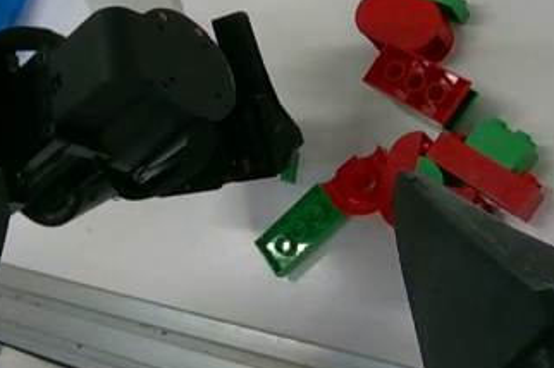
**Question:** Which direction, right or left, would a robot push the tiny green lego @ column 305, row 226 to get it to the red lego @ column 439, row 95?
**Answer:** right

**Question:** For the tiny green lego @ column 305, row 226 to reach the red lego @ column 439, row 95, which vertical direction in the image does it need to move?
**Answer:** up

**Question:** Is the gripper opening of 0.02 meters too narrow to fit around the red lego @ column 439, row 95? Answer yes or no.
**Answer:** yes

